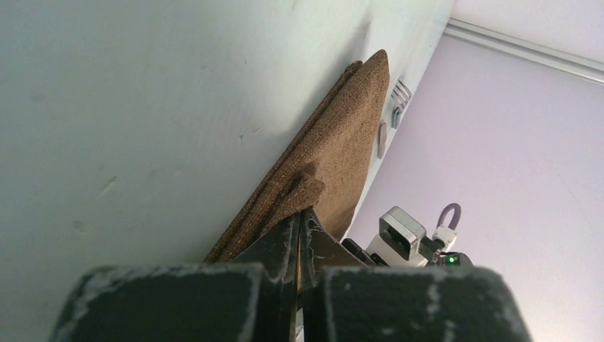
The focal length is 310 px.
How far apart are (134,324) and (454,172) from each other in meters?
0.76

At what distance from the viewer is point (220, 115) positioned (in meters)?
0.07

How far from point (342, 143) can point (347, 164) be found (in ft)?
0.10

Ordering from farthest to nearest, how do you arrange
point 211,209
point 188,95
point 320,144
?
point 320,144
point 211,209
point 188,95

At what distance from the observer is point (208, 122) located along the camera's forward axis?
7.2 cm

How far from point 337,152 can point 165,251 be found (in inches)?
3.85

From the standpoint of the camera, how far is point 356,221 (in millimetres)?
806

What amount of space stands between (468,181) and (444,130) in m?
0.13

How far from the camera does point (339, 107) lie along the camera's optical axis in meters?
0.14

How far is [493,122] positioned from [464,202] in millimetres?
188

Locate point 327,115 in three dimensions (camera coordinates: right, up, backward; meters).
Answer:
(0.011, 0.025, -0.137)

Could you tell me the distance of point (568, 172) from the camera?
2.043 feet

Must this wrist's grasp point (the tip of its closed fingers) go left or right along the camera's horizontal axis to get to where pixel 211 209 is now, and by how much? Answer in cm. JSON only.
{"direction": "left", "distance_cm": 2.6}

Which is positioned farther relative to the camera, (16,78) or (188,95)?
(188,95)

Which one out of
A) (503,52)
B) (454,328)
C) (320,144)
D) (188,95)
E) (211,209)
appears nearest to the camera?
(454,328)

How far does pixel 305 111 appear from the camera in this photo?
126 millimetres

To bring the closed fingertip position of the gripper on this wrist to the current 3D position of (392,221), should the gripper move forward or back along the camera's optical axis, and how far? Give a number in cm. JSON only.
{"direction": "forward", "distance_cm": 14.9}

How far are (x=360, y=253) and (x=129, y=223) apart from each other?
0.973ft

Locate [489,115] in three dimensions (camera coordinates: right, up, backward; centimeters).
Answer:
(40.4, 12.3, -65.9)

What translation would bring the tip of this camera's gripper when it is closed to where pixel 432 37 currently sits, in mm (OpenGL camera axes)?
(206, 231, -332)

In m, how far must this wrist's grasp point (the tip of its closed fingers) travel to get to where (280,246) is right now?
0.06

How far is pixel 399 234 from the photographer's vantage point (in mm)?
292

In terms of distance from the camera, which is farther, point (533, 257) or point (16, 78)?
point (533, 257)

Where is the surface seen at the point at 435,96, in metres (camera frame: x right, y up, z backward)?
(0.299, 0.172, -0.691)

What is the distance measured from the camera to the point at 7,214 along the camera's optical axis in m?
0.04

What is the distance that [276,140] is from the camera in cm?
11.2

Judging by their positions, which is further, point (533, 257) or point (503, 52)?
point (533, 257)
